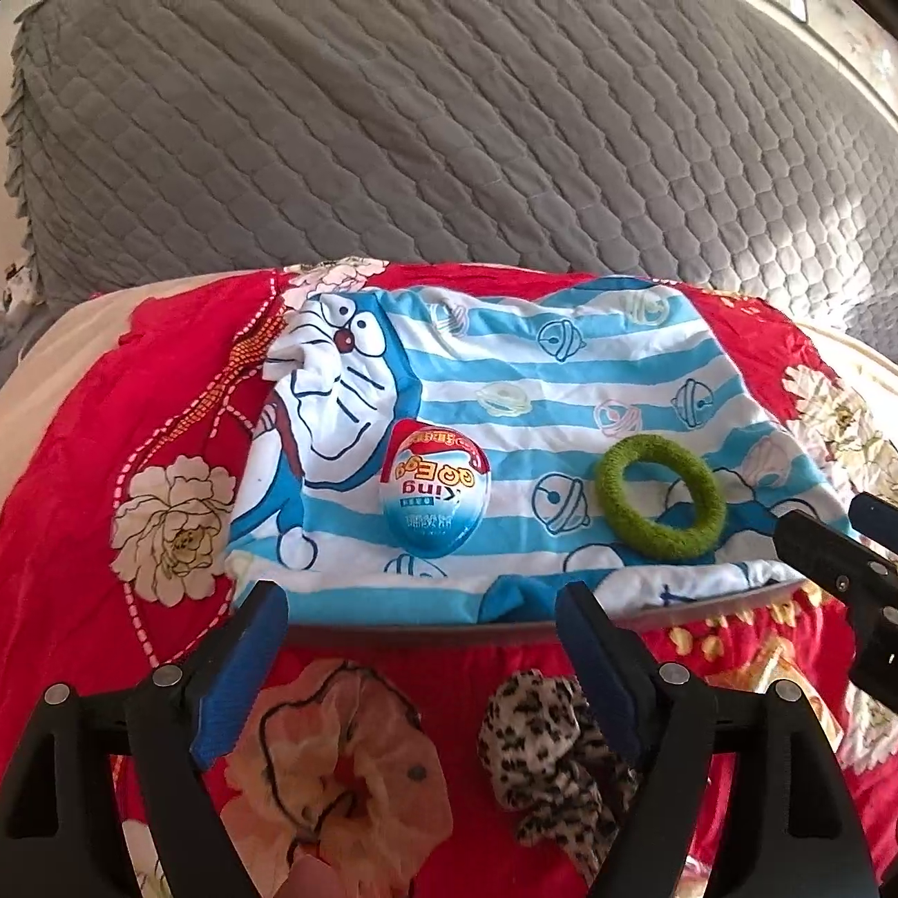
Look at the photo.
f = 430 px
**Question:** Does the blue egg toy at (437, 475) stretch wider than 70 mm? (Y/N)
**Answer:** N.

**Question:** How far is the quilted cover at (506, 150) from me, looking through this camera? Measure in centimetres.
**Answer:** About 38.3 cm.

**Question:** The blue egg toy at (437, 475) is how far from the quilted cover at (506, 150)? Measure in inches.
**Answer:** About 16.9 in.

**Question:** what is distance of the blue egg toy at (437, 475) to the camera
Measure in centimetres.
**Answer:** About 18.7 cm.

